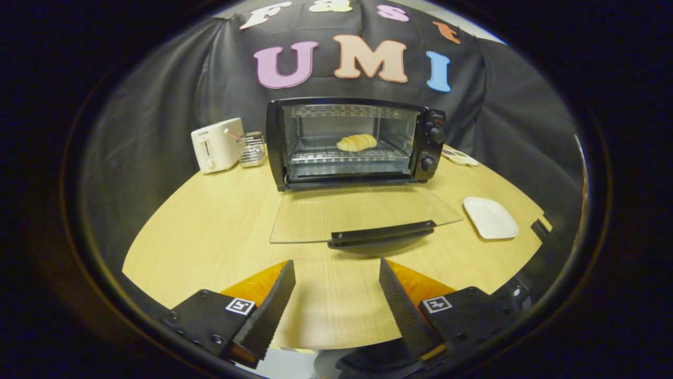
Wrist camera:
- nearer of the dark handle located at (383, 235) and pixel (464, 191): The dark handle located at (383, 235)
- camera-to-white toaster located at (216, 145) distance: 36 cm
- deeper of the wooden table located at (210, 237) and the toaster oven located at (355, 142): The toaster oven
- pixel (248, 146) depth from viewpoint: 43 cm
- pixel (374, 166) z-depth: 36 cm
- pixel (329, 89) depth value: 61 cm
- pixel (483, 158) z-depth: 84 cm
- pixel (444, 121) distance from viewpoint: 27 cm
